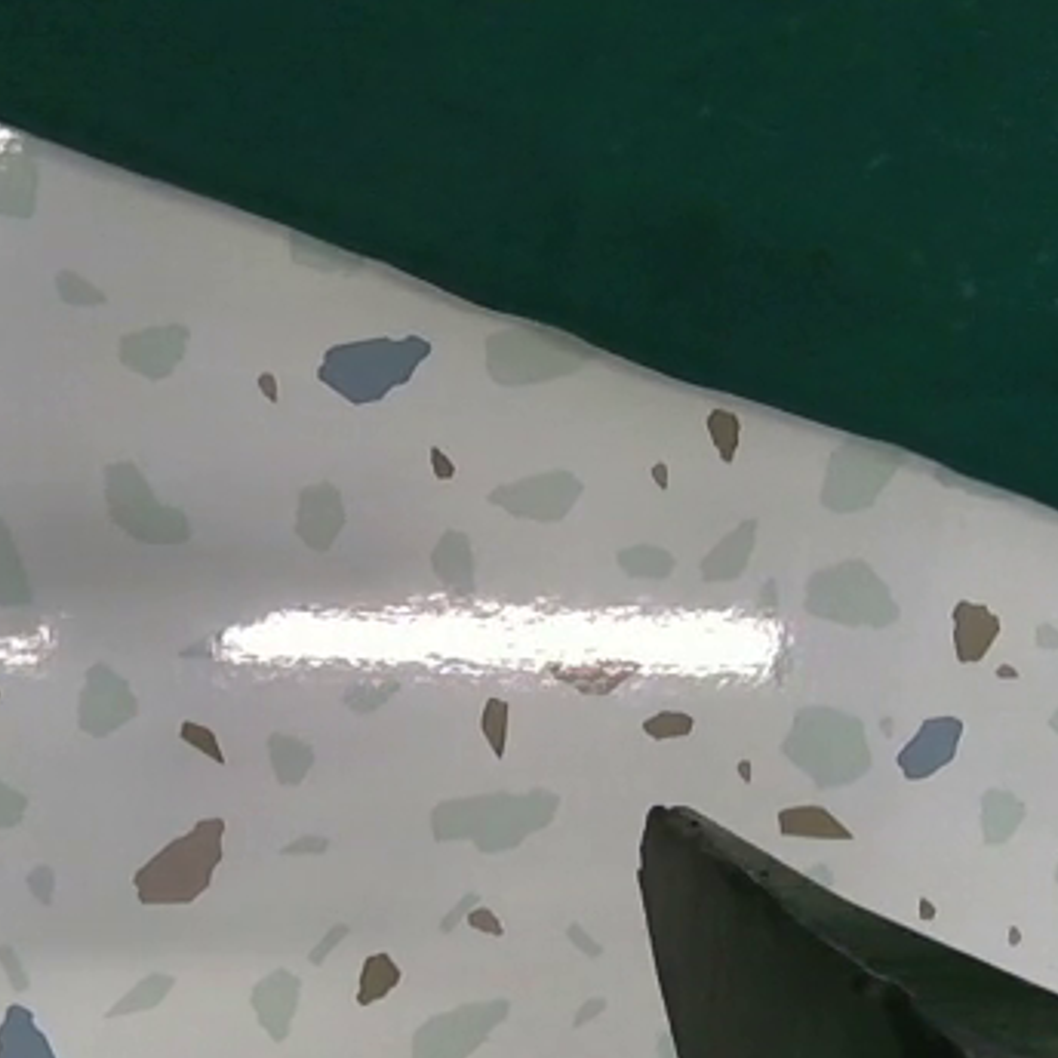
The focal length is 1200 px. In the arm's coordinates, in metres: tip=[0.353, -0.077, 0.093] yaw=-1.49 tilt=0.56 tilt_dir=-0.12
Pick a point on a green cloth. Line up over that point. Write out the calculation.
Green cloth: at (936, 170)
Spot straight below the gripper: (255, 634)
Gap right in the image ≈ 0.122 m
Gap up in the image ≈ 0.083 m
Image right, in the arm's axes = (cos(yaw), sin(yaw)) = (cos(-1.49), sin(-1.49)) = (0.081, -0.997)
Image up, in the arm's axes = (-sin(yaw), cos(yaw)) = (0.997, 0.081)
Move = gap right × image right + gap up × image up = 0.122 × (0.081, -0.997) + 0.083 × (0.997, 0.081) = (0.093, -0.115) m
New position = tip + move = (0.353, -0.077) + (0.093, -0.115) = (0.446, -0.192) m
Length of the move = √(0.093² + (-0.115)²) = 0.148 m
Lined up to begin with (within 0.02 m)? 0.148 ≥ 0.02, so no
